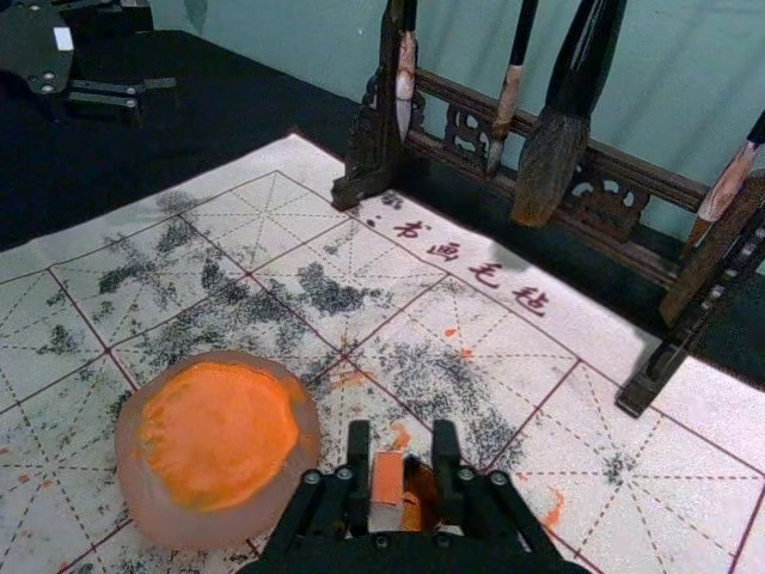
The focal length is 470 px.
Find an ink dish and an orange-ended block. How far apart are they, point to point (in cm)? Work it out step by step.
Ink dish: pixel (219, 449), depth ≈ 21.7 cm
Orange-ended block: pixel (389, 481), depth ≈ 14.1 cm
Offset across the image ≈ 7.9 cm
Depth offset = 21.7 − 14.1 = 7.6 cm
Distance = √(offset across the image² + depth offset²) = √(7.9² + 7.6²) = 11.0 cm
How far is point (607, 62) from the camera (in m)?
0.22
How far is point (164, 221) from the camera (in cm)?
37.0
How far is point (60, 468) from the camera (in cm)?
22.7
